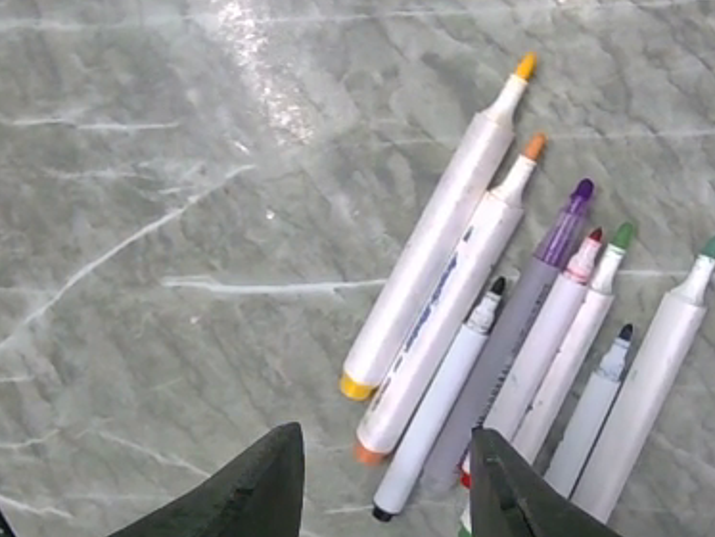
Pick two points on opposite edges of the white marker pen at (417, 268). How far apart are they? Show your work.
Real size ≈ 11.2 cm
Edge pixels: (349, 397), (532, 54)
Size in pixels = √((532 - 349)² + (397 - 54)²) = 389 px
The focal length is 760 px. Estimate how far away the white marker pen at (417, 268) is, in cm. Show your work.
Depth = focal length × real size / size in pixels = 760 × 11.2 / 389 = 21.9 cm
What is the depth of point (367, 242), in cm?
23.1
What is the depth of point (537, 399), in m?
0.223
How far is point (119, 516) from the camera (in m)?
0.271
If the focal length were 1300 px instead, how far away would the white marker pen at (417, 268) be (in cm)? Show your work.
Depth = focal length × real size / size in pixels = 1300 × 11.2 / 389 = 37.4 cm
